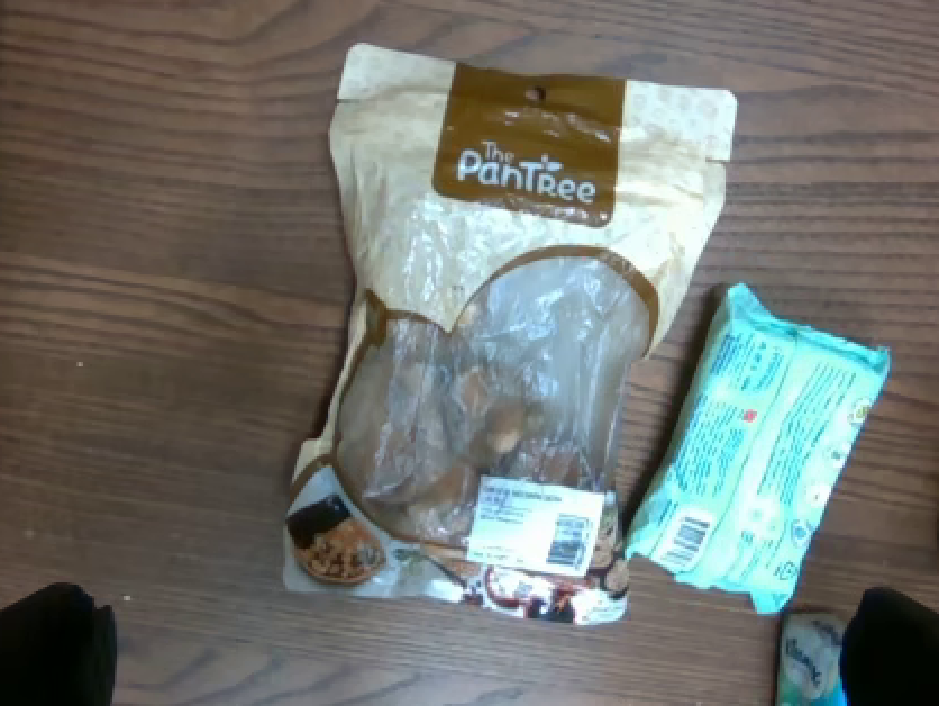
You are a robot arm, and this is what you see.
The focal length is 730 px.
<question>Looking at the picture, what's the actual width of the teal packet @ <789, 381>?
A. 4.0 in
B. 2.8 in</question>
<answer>B</answer>
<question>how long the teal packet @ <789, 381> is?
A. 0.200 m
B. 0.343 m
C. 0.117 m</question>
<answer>C</answer>
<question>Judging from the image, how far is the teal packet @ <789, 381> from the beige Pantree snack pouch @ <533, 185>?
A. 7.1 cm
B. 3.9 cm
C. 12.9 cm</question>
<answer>C</answer>
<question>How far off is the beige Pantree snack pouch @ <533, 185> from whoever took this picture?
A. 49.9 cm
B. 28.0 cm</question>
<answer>B</answer>
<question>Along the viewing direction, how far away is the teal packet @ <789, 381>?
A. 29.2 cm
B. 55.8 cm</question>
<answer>A</answer>
